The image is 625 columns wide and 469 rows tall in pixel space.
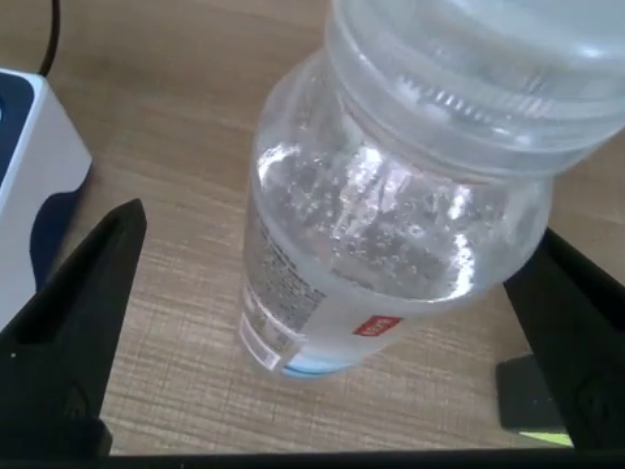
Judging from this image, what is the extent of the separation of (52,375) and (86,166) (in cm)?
18.4

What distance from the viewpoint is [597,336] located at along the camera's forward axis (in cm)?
8.1

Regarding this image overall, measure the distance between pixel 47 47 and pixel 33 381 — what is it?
0.26 m

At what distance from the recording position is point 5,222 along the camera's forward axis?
6.17 inches

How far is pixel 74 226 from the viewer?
0.706ft

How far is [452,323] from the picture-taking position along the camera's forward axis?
9.51 inches

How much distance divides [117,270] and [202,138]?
0.573 feet

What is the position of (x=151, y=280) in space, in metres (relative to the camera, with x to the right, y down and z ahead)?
(-0.083, 0.024, 0.213)

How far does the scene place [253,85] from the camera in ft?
0.92

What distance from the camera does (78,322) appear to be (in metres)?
0.07

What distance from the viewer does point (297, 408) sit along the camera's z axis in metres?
0.20

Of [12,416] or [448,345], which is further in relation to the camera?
[448,345]

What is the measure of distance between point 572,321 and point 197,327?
0.545ft

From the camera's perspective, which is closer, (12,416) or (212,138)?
(12,416)

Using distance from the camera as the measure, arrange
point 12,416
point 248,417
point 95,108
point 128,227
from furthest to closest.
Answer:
point 95,108 > point 248,417 > point 128,227 > point 12,416

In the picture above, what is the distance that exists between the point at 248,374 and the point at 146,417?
0.05 metres

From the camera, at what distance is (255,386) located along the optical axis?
204 millimetres

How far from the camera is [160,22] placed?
287 mm

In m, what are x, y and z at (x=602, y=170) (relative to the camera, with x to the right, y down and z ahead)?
(0.199, -0.045, 0.309)

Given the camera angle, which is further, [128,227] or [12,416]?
[128,227]

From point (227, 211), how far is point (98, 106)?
0.10 m

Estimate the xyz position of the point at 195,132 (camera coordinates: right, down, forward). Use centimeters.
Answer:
(-7.2, -6.3, 25.6)

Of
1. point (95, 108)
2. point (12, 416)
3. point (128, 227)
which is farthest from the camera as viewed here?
point (95, 108)
